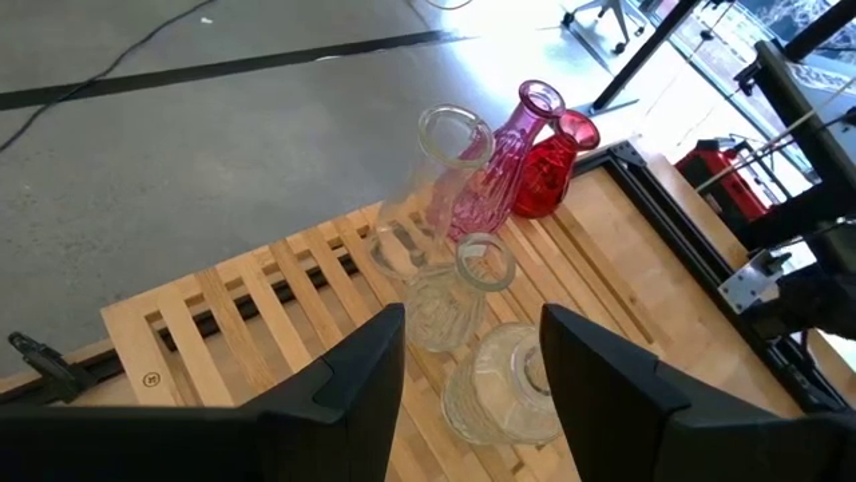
Question: Which horizontal side of the robot's hand does the red vase at pixel (549, 165) occupy in the photo?
Options: left | right
Answer: right

Question: Determine whether a 60 cm forward translation of the gripper moves the fingertips beyond the point level with the pink vase at pixel (486, 200).
Options: No | Yes
Answer: Yes

Question: Would you say the gripper sits to the left of the pink vase at pixel (486, 200)?
Options: No | Yes
Answer: Yes

